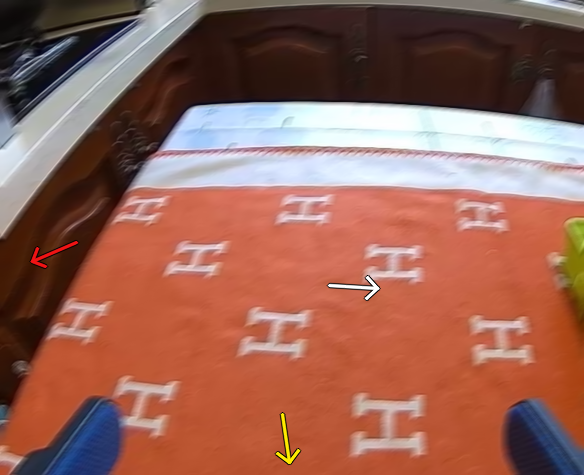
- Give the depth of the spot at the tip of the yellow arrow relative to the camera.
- about 263 millimetres
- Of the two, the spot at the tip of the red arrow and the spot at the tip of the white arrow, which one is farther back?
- the spot at the tip of the red arrow
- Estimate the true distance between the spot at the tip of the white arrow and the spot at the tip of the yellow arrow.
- about 160 millimetres
